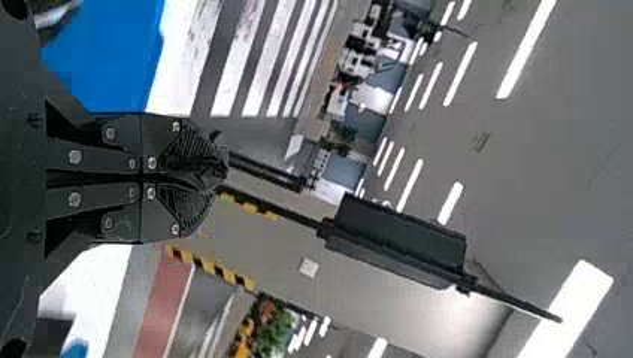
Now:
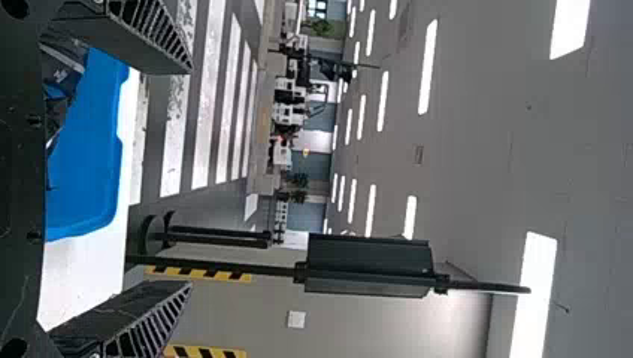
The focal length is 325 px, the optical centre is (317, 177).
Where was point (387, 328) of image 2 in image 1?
[393, 304]
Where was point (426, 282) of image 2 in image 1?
[449, 277]
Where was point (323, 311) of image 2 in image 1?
[337, 268]
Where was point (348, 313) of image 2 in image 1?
[360, 279]
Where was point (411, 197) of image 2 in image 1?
[457, 184]
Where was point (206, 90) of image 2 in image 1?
[280, 16]
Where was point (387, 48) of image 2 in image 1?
[484, 16]
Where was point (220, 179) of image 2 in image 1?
[271, 113]
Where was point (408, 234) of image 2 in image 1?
[442, 221]
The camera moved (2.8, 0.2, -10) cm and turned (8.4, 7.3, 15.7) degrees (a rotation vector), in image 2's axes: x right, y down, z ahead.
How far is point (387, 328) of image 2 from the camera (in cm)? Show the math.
Same point in image 1: (393, 304)
Lens distortion: small
Corrected for the turn = (393, 304) rotated by (-8.4, -7.3, -15.7) degrees = (393, 336)
Disparity in y = 336 − 328 = 8 px, too small to triangulate
Depth by eye ≈ 240.1 cm
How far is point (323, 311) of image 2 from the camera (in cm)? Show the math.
Same point in image 1: (337, 268)
Lens distortion: small
Corrected for the turn = (337, 268) rotated by (-8.4, -7.3, -15.7) degrees = (328, 317)
Disparity in y = 317 − 311 = 6 px, too small to triangulate
Depth by eye ≈ 238.2 cm
